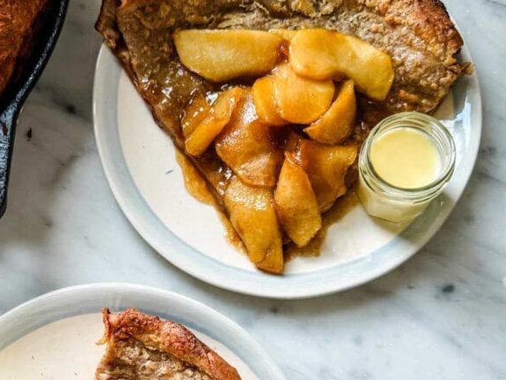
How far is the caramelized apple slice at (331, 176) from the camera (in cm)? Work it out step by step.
Endpoints: (324, 144), (324, 212)
True span ≈ 3.7 cm
Span in the image = 212 − 144 = 68 px
Focal length ≈ 960 px
Depth = focal length × true span ÷ span in the image = 960 × 3.7 ÷ 68 = 52.2 cm
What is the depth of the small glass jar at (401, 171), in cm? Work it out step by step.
Endpoints: (403, 112), (403, 228)
True span ≈ 6.3 cm
Span in the image = 228 − 112 = 116 px
Depth = focal length × true span ÷ span in the image = 960 × 6.3 ÷ 116 = 52.1 cm
